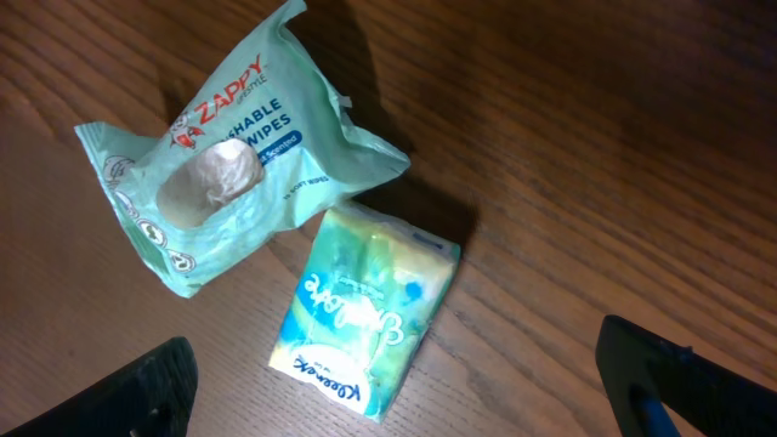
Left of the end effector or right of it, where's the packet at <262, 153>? Left.
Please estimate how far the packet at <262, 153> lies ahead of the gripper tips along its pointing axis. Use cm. 5.9 cm.
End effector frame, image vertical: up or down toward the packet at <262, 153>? Up.
